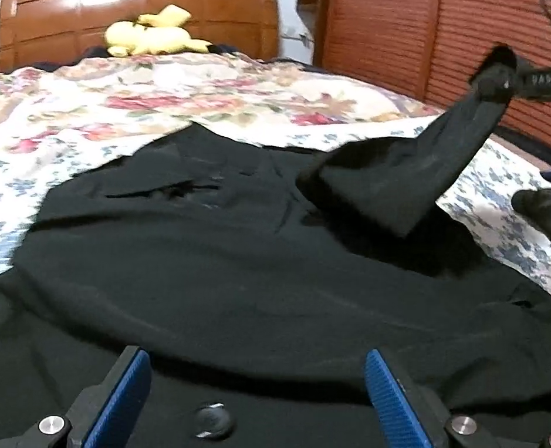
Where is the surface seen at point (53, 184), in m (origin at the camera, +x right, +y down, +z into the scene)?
(-0.289, -0.059, 0.412)

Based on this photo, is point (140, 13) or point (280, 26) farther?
point (280, 26)

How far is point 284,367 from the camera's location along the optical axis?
186mm

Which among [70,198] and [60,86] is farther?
[60,86]

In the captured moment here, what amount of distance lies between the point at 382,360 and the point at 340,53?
154.9 cm

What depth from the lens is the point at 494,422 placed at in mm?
155

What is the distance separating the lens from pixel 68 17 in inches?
49.10

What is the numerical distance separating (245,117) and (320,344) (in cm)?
60.7

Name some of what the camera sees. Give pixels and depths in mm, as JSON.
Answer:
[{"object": "yellow plush toy", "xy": [149, 34], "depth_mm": 1311}, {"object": "red-flowered quilt", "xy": [172, 97], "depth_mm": 909}, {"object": "large black shirt", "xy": [243, 265], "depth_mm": 272}, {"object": "wooden headboard", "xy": [136, 7], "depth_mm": 1365}]

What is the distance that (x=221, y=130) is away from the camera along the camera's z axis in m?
0.645

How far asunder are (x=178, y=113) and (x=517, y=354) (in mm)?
741

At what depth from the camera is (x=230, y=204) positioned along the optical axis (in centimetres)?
36.2

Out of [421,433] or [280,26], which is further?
[280,26]

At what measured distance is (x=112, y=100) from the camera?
2.882 ft

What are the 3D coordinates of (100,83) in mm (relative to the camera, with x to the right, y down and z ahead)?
(-585, -499, 1075)

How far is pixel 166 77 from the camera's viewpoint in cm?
118.8

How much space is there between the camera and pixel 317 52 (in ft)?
5.046

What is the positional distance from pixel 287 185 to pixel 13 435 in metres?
0.351
